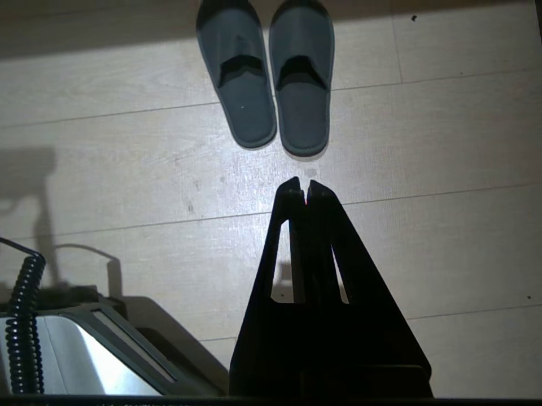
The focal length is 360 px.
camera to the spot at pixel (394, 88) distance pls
620 millimeters
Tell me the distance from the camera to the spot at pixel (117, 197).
620 millimeters
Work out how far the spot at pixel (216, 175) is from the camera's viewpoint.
618 millimeters
